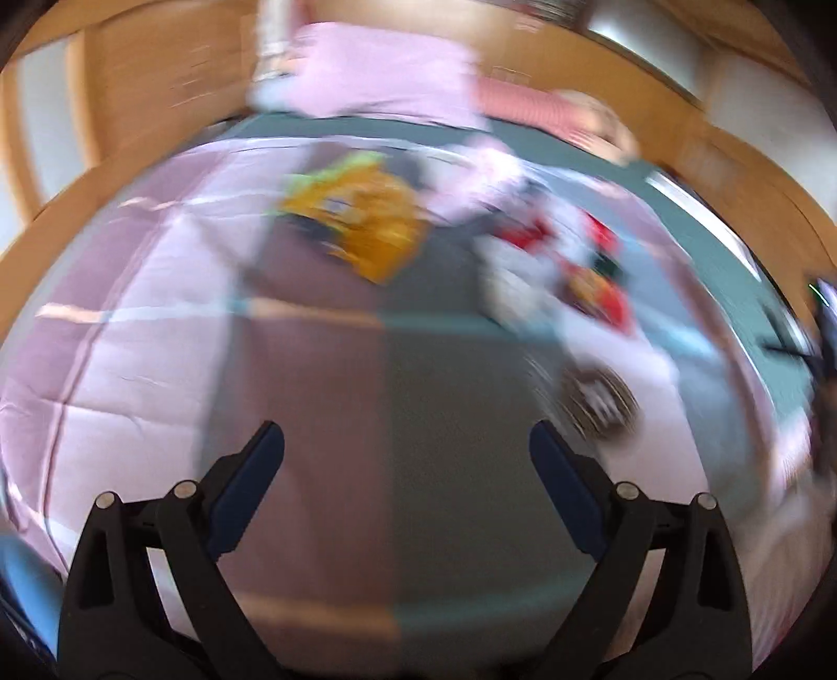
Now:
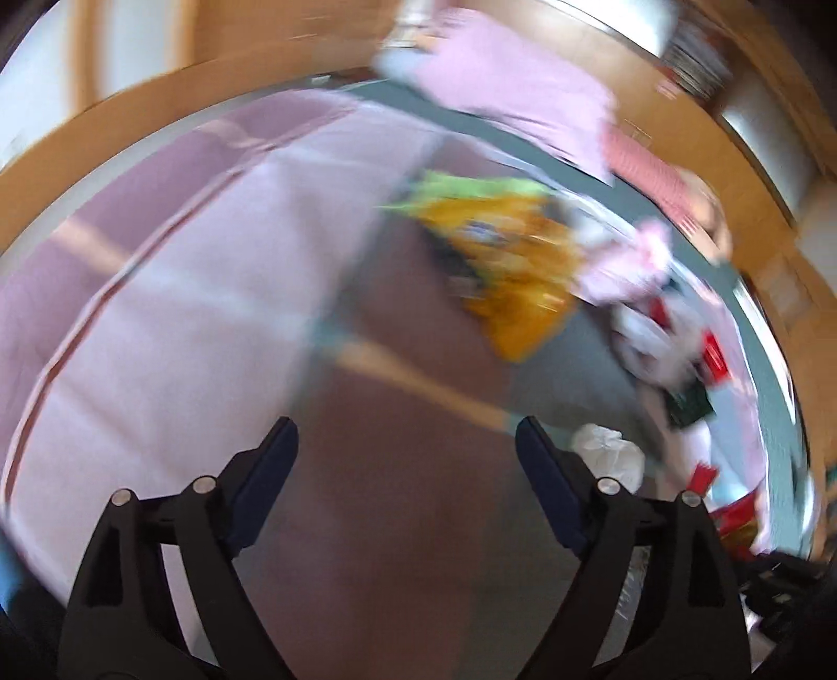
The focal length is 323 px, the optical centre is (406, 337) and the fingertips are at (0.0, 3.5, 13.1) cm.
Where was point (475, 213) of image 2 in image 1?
[327, 192]
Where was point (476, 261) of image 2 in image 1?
[334, 225]
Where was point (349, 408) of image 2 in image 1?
[262, 340]
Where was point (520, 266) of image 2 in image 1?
[364, 215]
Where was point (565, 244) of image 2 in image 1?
[398, 186]
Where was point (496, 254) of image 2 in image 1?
[344, 214]
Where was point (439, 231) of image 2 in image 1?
[307, 215]
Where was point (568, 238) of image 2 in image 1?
[405, 181]
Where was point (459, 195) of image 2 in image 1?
[317, 184]
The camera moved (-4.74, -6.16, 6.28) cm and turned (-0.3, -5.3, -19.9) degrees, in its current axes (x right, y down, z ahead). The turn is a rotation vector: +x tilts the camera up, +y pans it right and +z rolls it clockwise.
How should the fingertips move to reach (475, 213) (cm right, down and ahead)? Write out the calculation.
Same point in image 1: (327, 192)
Lens distortion: too large to triangulate
Depth by eye ≈ 19.7 cm
Right of the camera ≈ 4.5 cm
Down from the camera ≈ -8.1 cm
From the fingertips = (right, down, depth) − fingertips = (4.5, -8.1, 19.7) − (0.0, 3.5, 13.1) = (4.5, -11.6, 6.6) cm
Between the fingers? no
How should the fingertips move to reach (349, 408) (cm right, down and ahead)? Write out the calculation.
Same point in image 1: (262, 340)
Lens distortion: small
Without the rotation = (262, 340) rotated by (0.3, 5.3, 19.9) degrees = (303, 296)
Disparity in y = 296 − 408 = -112 px
Pixels from centre = 296 − 337 = -41 px
Depth = (focal length × move down − pixels from centre × move ahead) ÷ disparity = (323 × (-6.16) − (-41) × 6.28) ÷ (-112) = (-1989.68 − (-257.48)) ÷ (-112) = -1732.2 ÷ (-112) = 15.5 cm
Right of the camera = (x − centre x) × depth ÷ focal length = (349 − 406) × 15.5 ÷ 323 = -2.7 cm
Down from the camera = (y − centre y) × depth ÷ focal length = (408 − 337) × 15.5 ÷ 323 = 3.4 cm
From the fingertips = (right, down, depth) − fingertips = (-2.7, 3.4, 15.5) − (0.0, 3.5, 13.1) = (-2.7, -0.1, 2.4) cm
Between the fingers? no
